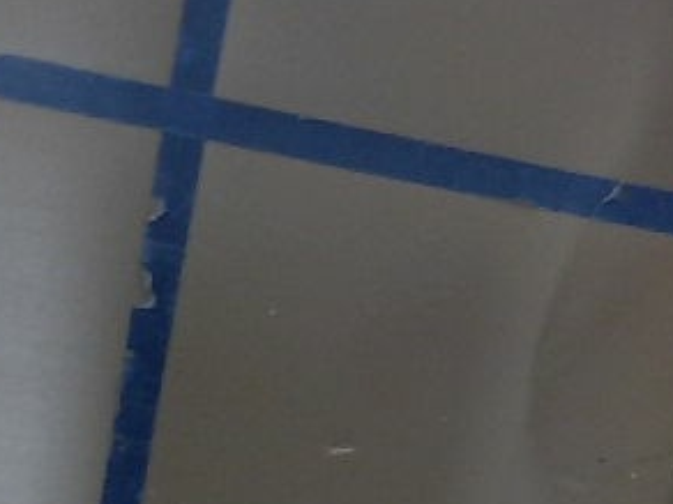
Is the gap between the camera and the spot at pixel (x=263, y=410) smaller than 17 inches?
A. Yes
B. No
A
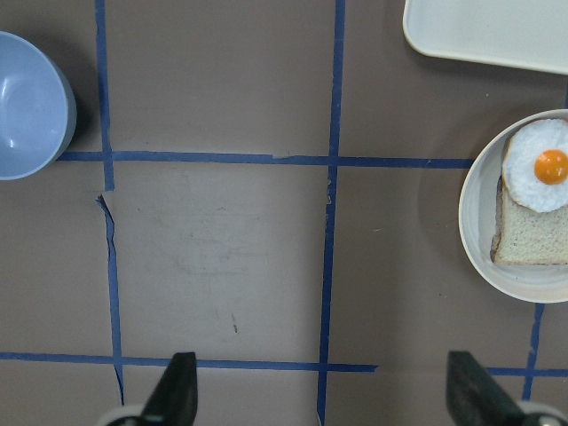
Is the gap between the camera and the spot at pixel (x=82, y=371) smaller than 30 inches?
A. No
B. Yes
B
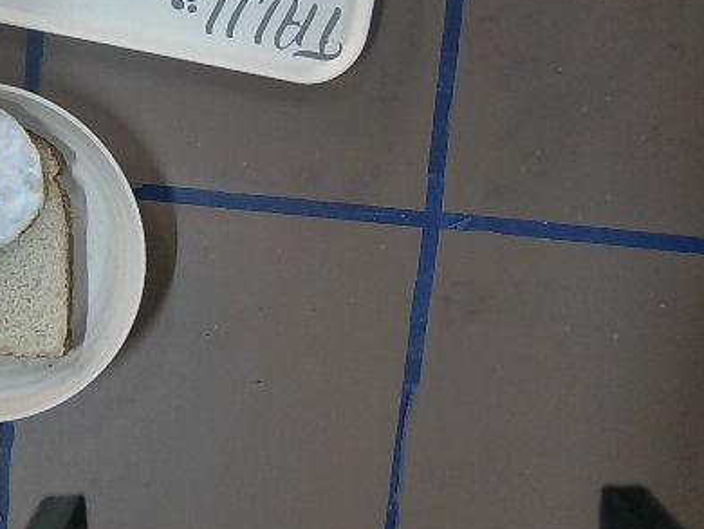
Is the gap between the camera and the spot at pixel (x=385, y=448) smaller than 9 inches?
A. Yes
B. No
B
